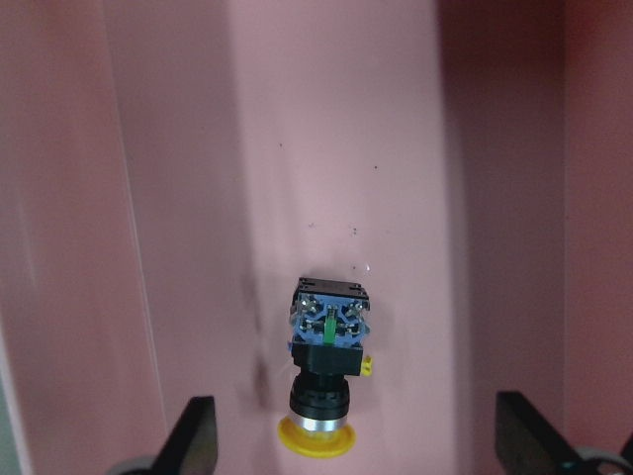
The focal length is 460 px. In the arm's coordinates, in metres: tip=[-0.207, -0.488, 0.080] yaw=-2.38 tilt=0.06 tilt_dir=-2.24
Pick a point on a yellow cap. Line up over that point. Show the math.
Yellow cap: at (311, 444)
Spot straight below the gripper: (339, 357)
Error right in the image ~ -0.013 m
Error up in the image ~ -0.043 m
Image right, in the arm's axes = (cos(yaw), sin(yaw)) = (cos(-2.38), sin(-2.38)) = (-0.724, -0.690)
Image up, in the arm's axes = (-sin(yaw), cos(yaw)) = (0.690, -0.724)
Move = error right * image right + error up * image up = -0.013 * (-0.724, -0.690) + (-0.043) * (0.690, -0.724) = (-0.020, 0.040) m
New position = tip + move = (-0.207, -0.488) + (-0.020, 0.040) = (-0.227, -0.448) m
Length of the move = sqrt((-0.020)**2 + 0.040**2) = 0.045 m
Lined up already (within 0.02 m)? 0.045 >= 0.02, so no
